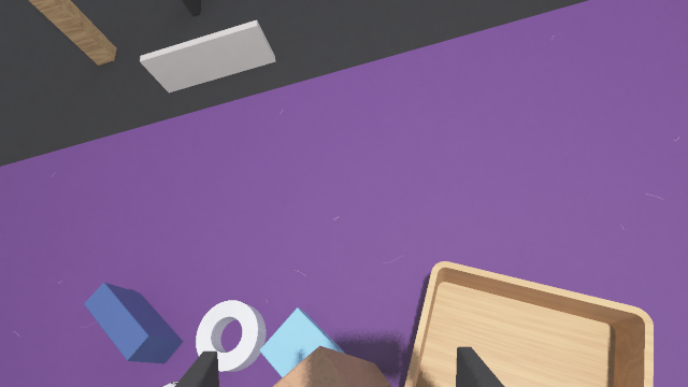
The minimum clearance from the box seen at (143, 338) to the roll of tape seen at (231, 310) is 26 millimeters.
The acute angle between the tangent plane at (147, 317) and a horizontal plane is 90 deg.
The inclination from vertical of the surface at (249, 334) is 90 deg.
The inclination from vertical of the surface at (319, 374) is 90 deg.
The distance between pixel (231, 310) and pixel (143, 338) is 77 millimeters.
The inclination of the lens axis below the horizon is 61 deg.
